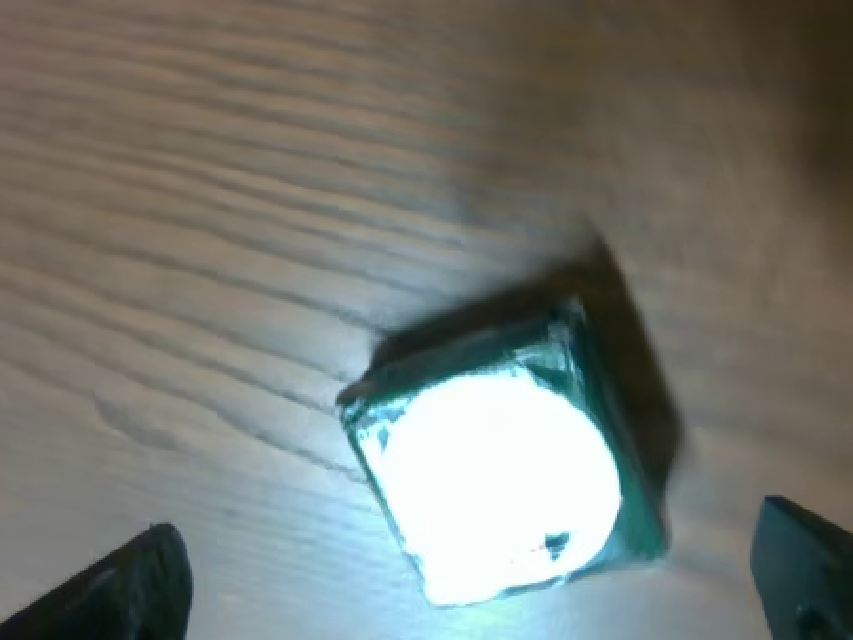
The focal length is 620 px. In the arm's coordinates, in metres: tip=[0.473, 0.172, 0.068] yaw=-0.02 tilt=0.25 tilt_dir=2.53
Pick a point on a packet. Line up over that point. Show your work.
Packet: pixel (499, 458)
Going straight down, the gripper lands at: (500, 434)
Error right in the picture: about 0.000 m
Error up in the picture: about -0.006 m
Picture right, in the arm's axes = (cos(yaw), sin(yaw)) = (cos(-0.02), sin(-0.02)) = (1.000, -0.020)
Picture up, in the arm's axes = (-sin(yaw), cos(yaw)) = (0.020, 1.000)
Move = error right * picture right + error up * picture up = 0.000 * (1.000, -0.020) + (-0.006) * (0.020, 1.000) = (0.000, -0.006) m
Goal = tip + move = (0.473, 0.172) + (0.000, -0.006) = (0.473, 0.166) m
Length of the move = sqrt(0.000^2 + (-0.006)^2) = 0.006 m
Lined up before moving (within 0.02 m)? 0.006 < 0.02, so yes
